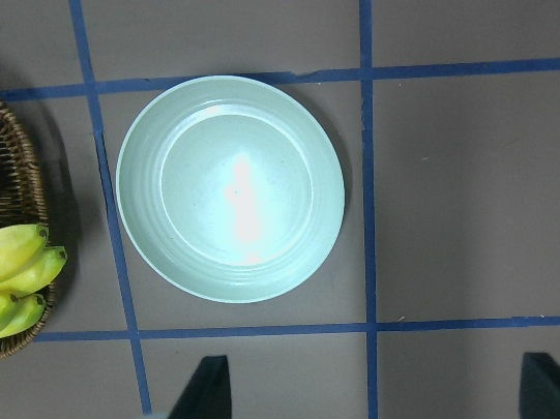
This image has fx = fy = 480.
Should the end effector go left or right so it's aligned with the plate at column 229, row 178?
left
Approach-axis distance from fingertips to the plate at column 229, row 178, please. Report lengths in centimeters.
28.5
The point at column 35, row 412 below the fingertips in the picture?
yes
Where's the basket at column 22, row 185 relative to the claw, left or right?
left
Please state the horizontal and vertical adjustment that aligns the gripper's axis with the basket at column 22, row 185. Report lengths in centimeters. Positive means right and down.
(-30.3, -3.6)
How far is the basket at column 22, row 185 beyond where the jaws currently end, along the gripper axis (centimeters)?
28.0
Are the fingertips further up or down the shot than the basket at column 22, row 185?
down
